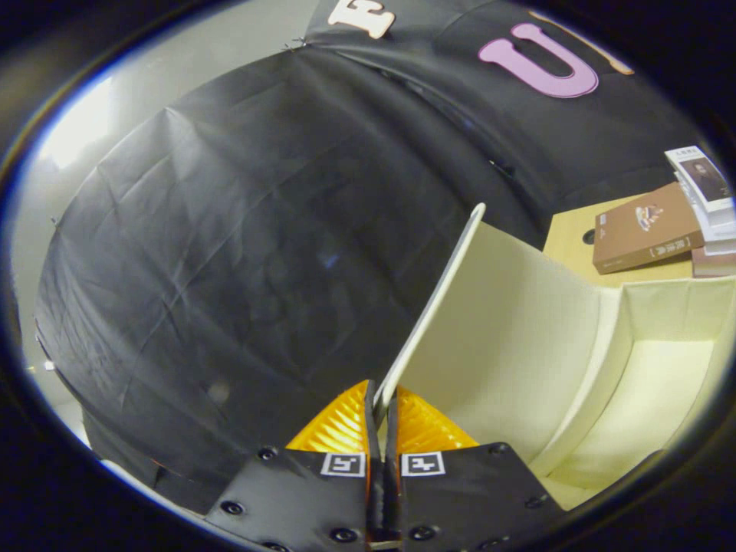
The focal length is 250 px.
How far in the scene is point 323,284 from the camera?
566 millimetres

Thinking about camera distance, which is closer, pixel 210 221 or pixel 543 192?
pixel 210 221

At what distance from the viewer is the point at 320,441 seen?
73 millimetres

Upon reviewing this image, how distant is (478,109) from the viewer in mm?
609

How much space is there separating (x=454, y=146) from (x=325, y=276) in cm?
62.5

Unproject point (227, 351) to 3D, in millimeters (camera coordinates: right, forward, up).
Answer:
(-323, 485, -191)

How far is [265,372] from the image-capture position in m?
0.505

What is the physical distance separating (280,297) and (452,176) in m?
0.634

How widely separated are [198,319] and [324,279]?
319 millimetres

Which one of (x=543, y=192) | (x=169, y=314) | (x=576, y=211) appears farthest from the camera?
(x=543, y=192)

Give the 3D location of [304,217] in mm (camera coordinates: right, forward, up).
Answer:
(-150, 567, 159)

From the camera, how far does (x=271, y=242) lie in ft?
1.773

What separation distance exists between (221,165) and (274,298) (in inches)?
16.52

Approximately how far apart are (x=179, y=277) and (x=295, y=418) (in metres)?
0.473

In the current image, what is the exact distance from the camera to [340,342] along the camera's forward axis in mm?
562

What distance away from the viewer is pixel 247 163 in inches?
20.93

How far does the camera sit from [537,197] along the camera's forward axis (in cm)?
71.8

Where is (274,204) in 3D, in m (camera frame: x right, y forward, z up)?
(-0.225, 0.549, 0.196)

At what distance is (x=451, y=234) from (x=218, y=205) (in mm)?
621

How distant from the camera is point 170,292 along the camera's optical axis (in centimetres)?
45.6

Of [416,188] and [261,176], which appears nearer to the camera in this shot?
[261,176]

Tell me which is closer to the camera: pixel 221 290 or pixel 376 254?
pixel 221 290

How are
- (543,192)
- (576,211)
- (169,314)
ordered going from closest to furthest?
(169,314)
(576,211)
(543,192)
